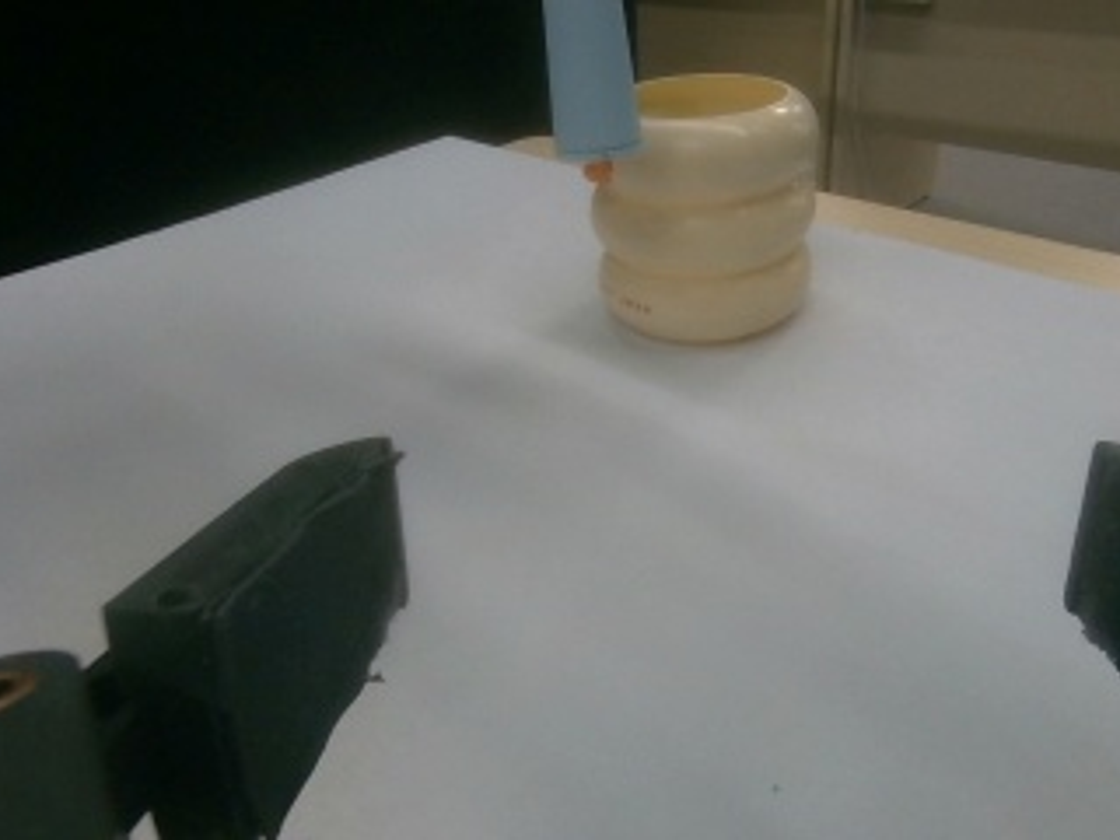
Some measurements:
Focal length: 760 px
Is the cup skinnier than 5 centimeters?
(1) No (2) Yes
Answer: 1
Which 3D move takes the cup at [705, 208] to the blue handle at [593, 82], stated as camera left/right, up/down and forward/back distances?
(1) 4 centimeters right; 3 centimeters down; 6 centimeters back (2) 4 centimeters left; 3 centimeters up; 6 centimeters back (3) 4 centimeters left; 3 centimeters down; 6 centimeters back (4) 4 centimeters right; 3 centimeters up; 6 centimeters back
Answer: 2
